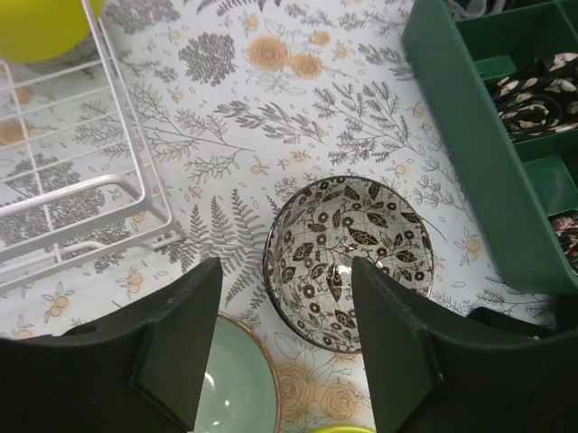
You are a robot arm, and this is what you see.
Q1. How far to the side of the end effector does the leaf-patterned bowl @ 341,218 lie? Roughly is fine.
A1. Right 4 centimeters.

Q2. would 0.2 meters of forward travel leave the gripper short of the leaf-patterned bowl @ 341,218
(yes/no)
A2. No.

